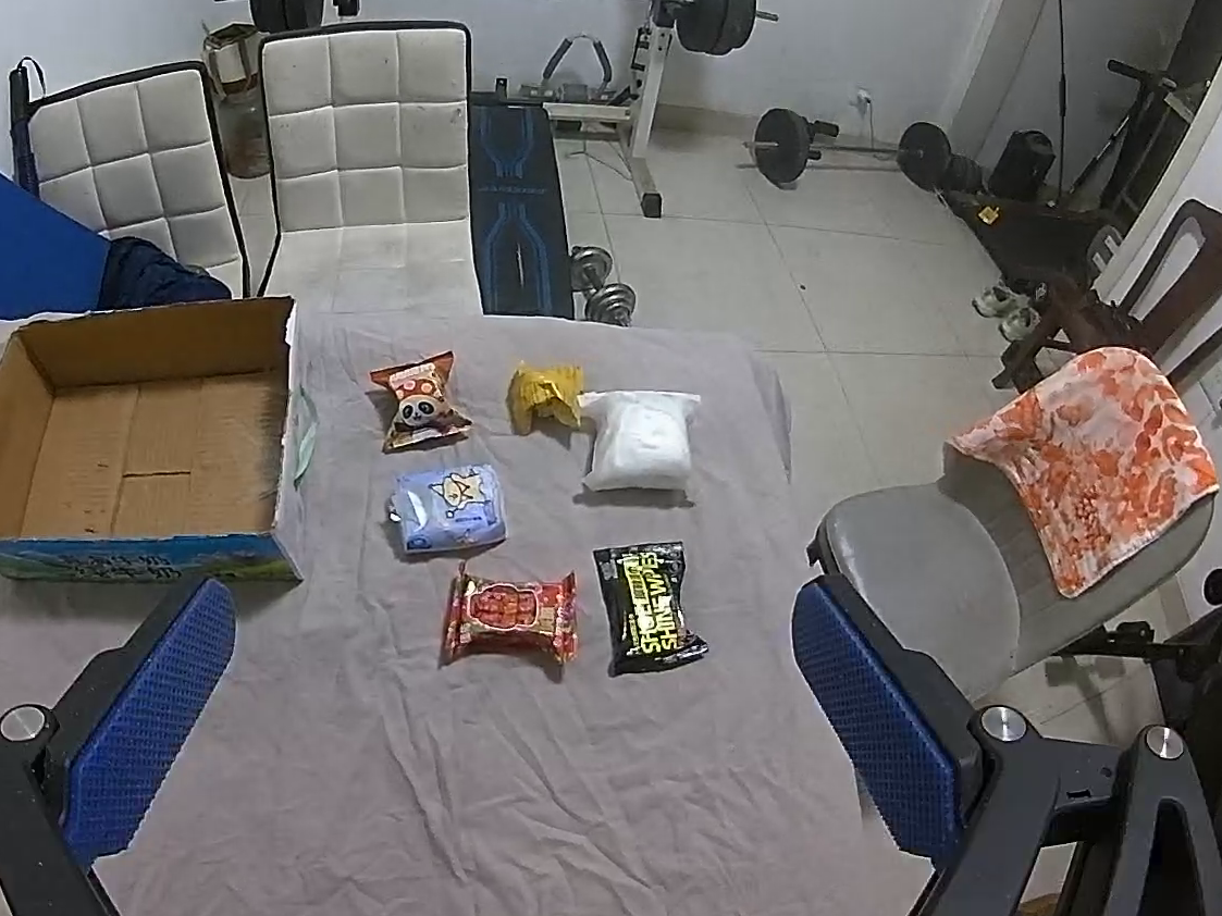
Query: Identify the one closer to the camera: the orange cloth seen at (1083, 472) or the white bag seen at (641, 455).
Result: the white bag
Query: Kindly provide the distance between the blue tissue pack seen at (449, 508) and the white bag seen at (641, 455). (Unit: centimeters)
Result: 18.3 cm
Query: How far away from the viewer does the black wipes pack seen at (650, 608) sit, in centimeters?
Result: 55.3 cm
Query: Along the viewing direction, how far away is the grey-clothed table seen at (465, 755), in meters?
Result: 0.474 m
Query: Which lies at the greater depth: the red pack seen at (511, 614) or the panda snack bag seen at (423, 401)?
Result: the panda snack bag
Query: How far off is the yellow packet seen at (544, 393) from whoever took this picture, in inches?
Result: 26.2 in
